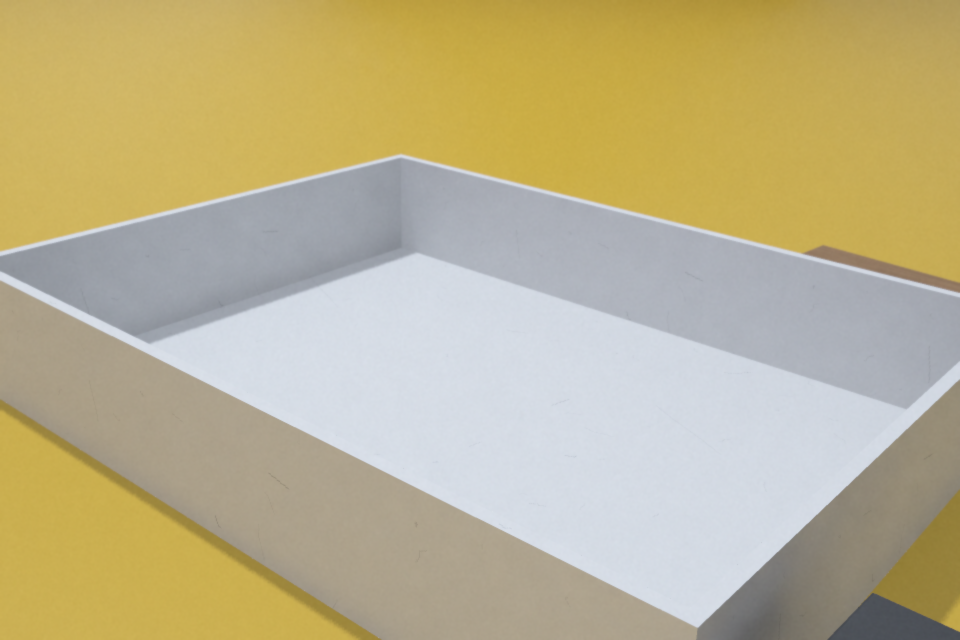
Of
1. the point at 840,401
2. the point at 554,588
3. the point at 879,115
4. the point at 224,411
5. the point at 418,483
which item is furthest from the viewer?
the point at 879,115

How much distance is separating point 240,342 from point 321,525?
0.163m

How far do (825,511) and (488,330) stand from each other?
211 mm

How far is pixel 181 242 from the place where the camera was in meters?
0.420

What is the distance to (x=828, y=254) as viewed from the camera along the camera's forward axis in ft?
1.449

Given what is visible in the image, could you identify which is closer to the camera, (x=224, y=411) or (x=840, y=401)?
(x=224, y=411)

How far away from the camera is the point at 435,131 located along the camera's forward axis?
0.763 metres

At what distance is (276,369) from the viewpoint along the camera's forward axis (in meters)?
0.391

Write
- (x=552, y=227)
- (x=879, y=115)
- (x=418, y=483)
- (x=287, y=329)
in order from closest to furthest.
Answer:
(x=418, y=483) → (x=287, y=329) → (x=552, y=227) → (x=879, y=115)

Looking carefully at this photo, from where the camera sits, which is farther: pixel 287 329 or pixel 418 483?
pixel 287 329

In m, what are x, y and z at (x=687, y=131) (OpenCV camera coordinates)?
(0.151, -0.137, 0.782)

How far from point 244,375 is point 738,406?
17.5 centimetres

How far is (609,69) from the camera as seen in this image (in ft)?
3.346

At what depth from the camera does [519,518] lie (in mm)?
305

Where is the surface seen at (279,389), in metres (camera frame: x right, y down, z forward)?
(-0.070, 0.024, 0.376)

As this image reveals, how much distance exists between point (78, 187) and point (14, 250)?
25.6cm

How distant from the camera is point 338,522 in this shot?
0.847ft

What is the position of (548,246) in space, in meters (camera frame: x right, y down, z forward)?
(0.029, -0.031, 0.458)

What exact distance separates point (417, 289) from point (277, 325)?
0.069 meters

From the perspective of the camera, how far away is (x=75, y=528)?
300 mm

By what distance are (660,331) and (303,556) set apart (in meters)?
0.205

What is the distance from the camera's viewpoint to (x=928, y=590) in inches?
11.16
